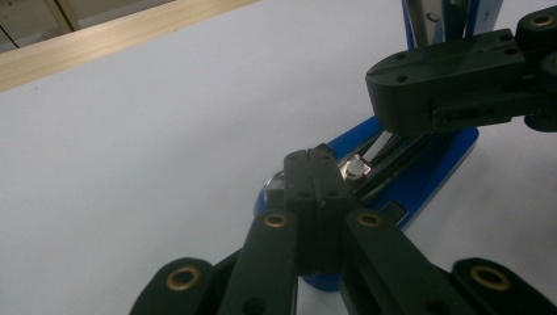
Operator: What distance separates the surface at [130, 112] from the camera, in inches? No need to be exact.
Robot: 7in
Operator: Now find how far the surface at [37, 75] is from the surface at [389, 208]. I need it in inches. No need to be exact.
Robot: 11in
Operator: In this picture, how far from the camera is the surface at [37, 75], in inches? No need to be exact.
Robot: 9in
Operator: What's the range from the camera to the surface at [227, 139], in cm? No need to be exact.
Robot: 17cm
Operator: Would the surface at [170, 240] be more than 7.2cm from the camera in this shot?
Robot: yep
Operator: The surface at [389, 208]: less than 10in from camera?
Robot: yep
